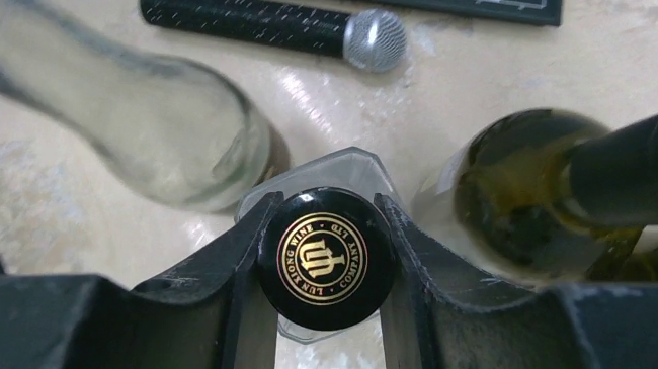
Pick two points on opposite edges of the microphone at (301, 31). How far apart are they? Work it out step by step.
Actual size ≈ 23.0 cm
Edge pixels: (140, 13), (406, 44)
Size in the image = √((406 - 140)² + (44 - 13)²) = 268 px
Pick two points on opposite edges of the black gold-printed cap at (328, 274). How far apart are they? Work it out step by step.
Actual size ≈ 3.3 cm
Edge pixels: (308, 190), (342, 327)
Size in the image = √((342 - 308)² + (327 - 190)²) = 141 px
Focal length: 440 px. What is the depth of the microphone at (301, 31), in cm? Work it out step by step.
Depth = focal length · actual size / size in the image = 440 · 23.0 / 268 = 37.8 cm
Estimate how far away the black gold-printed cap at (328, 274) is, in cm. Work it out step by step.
Depth = focal length · actual size / size in the image = 440 · 3.3 / 141 = 10.3 cm
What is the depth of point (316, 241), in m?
0.101
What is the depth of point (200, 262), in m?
0.091
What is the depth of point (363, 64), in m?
0.359
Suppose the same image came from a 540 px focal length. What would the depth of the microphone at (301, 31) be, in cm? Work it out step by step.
Depth = focal length · actual size / size in the image = 540 · 23.0 / 268 = 46.3 cm
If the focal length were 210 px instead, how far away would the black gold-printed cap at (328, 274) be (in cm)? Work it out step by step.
Depth = focal length · actual size / size in the image = 210 · 3.3 / 141 = 4.9 cm
